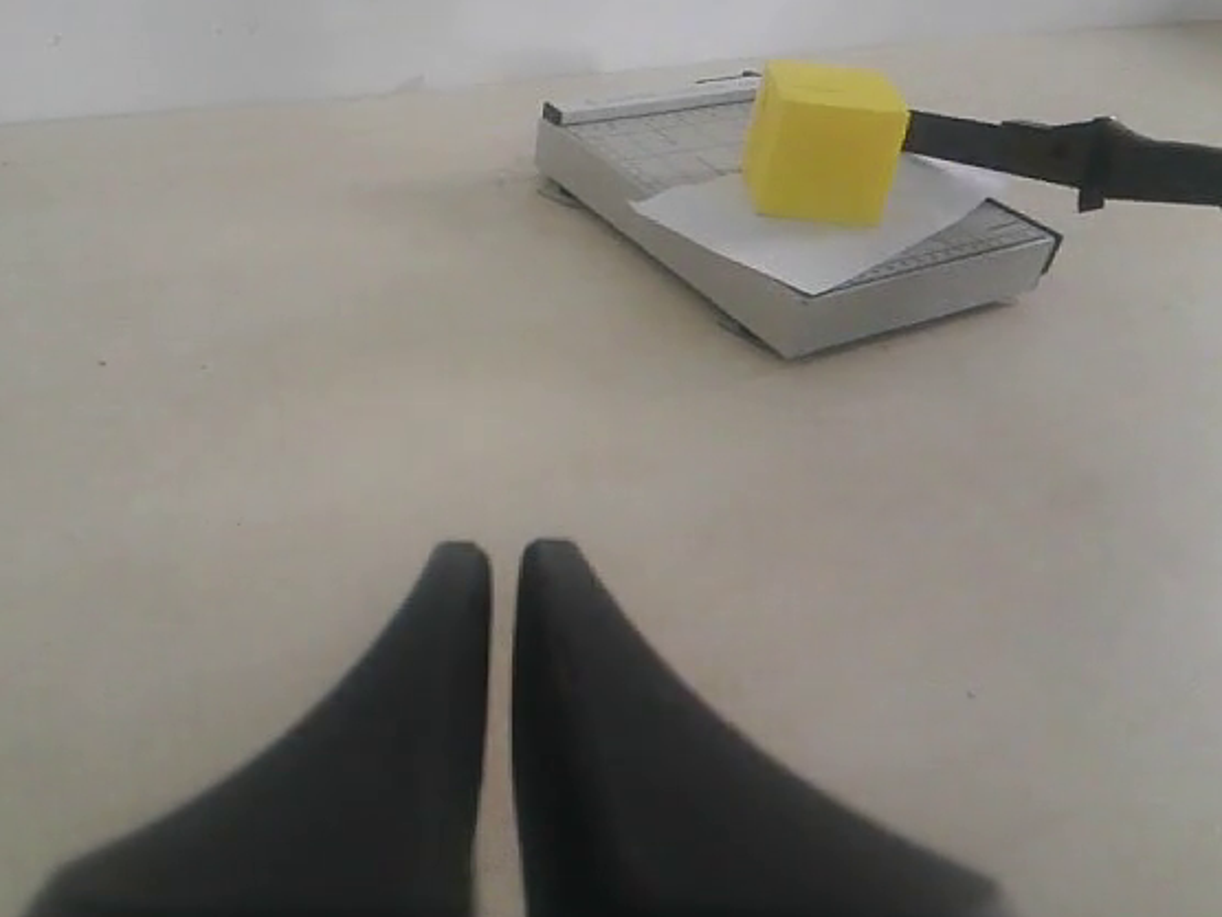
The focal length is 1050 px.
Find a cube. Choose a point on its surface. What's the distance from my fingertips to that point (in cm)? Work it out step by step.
Where the fingertips would meet: pixel (501, 619), depth ~ 12.1 cm
Cube: pixel (829, 128), depth ~ 51.0 cm
Forward = object depth - fingertip depth = 51.0 - 12.1 = 38.9 cm
Right of the fingertips ~ 15.7 cm
Down from the fingertips ~ -14.5 cm
Straight-line distance = sqrt(forward**2 + right**2 + down**2) = sqrt(38.9**2 + 15.7**2 + (-14.5)**2) = 44.4 cm
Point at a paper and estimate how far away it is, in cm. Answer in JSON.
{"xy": [814, 256], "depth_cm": 50.2}
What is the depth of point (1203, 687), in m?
0.358
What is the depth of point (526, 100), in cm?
73.3
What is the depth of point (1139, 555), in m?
0.410
